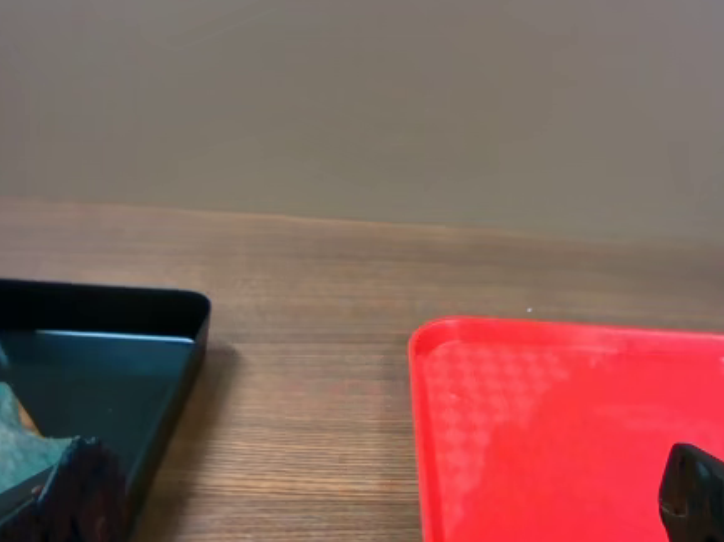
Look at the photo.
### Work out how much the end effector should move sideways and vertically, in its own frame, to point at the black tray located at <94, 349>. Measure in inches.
Left by 8.1 in, down by 5.2 in

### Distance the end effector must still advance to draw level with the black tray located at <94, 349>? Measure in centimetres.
About 24.3 cm

